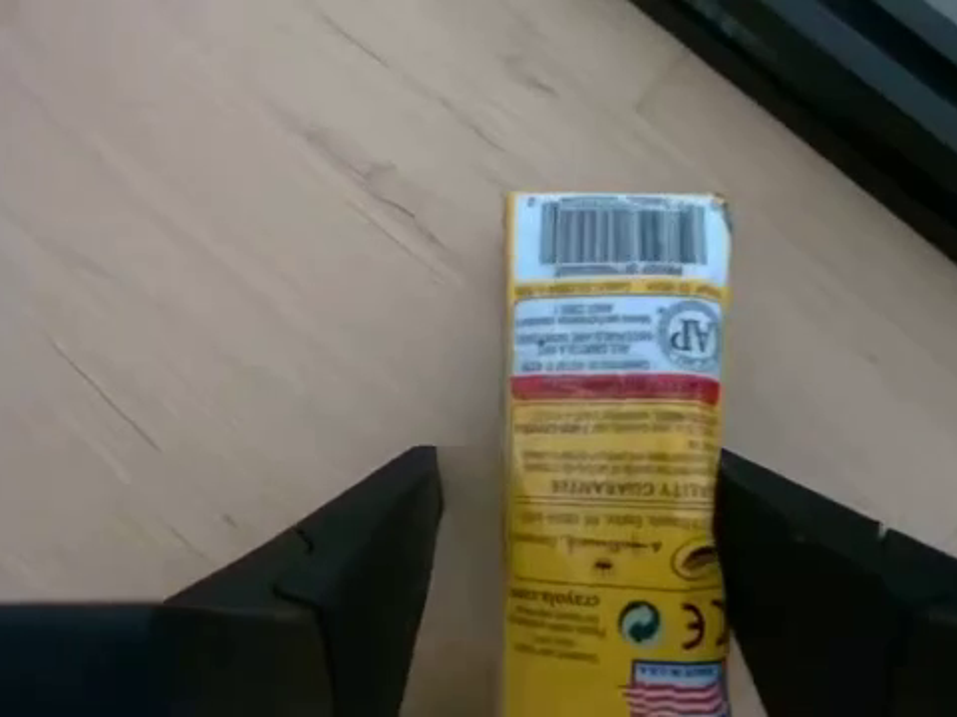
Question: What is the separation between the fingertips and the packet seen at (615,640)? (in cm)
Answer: Approx. 3.4 cm

